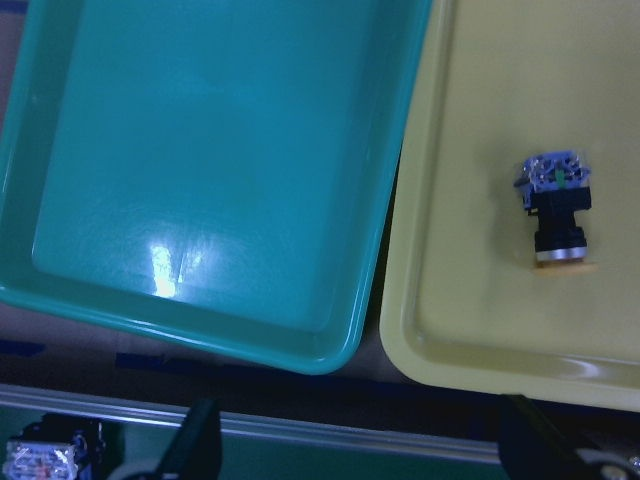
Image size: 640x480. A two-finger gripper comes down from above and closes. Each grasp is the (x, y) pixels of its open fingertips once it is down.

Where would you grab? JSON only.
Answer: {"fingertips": [[540, 284], [583, 162]]}

